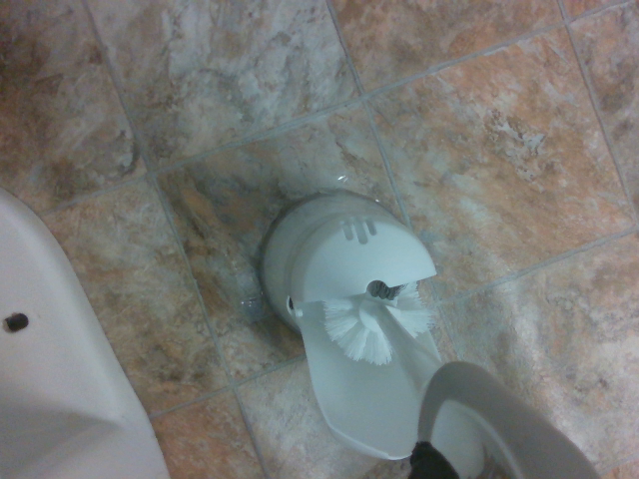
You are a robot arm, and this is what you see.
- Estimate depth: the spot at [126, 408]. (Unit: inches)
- It's 20.3 inches away.
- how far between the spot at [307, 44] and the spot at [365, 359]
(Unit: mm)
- The distance is about 282 millimeters.
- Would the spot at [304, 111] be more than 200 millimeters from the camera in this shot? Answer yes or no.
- Yes
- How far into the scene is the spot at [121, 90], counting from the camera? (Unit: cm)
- Approximately 52.6 centimeters.
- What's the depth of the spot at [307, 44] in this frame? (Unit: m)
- It's 0.538 meters away.
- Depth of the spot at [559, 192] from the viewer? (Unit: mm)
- I'd estimate 555 millimeters.
